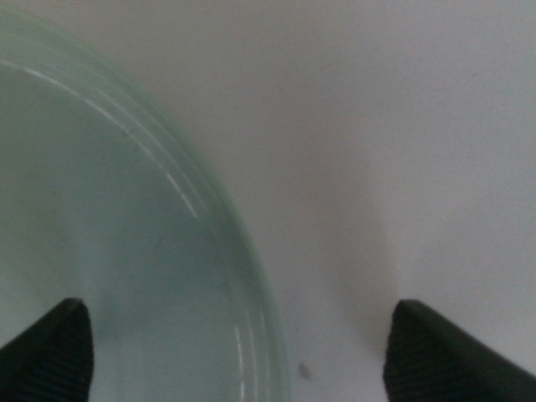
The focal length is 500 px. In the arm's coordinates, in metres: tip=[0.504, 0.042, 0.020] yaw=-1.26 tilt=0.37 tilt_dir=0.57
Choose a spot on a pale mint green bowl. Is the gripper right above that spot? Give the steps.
Pale mint green bowl: pixel (39, 199)
Going straight down, the gripper lands at: (235, 339)
Offset right in the image ≈ -0.047 m
Offset up in the image ≈ 0.033 m
Image right, in the arm's axes = (cos(yaw), sin(yaw)) = (cos(-1.26), sin(-1.26)) = (0.306, -0.952)
Image up, in the arm's axes = (-sin(yaw), cos(yaw)) = (0.952, 0.306)
Move = offset right × image right + offset up × image up = -0.047 × (0.306, -0.952) + 0.033 × (0.952, 0.306) = (0.017, 0.055) m
Goal = tip + move = (0.504, 0.042) + (0.017, 0.055) = (0.521, 0.097) m
Distance to move = √(0.017² + 0.055²) = 0.058 m
Lined up (within 0.02 m)? 0.058 ≥ 0.02, so no
